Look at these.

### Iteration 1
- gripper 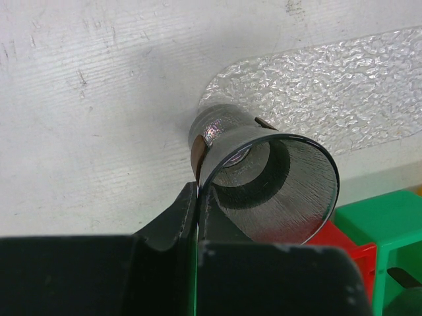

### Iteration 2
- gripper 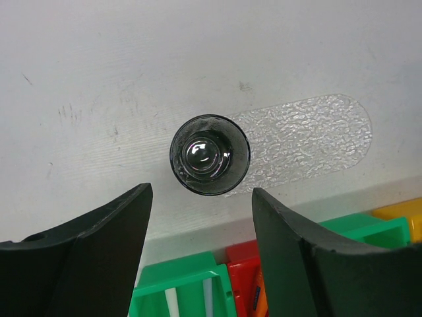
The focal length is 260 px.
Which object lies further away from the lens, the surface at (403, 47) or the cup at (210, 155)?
The surface at (403, 47).
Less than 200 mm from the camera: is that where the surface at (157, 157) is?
Nope.
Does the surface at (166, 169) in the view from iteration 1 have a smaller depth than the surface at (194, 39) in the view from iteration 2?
Yep.
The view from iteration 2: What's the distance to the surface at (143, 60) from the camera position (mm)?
Around 361 mm.
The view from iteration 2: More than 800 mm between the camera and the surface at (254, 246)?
Nope.
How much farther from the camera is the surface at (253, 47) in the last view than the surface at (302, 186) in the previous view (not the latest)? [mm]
214 mm.
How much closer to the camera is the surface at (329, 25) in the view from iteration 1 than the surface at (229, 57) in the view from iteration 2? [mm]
137 mm.
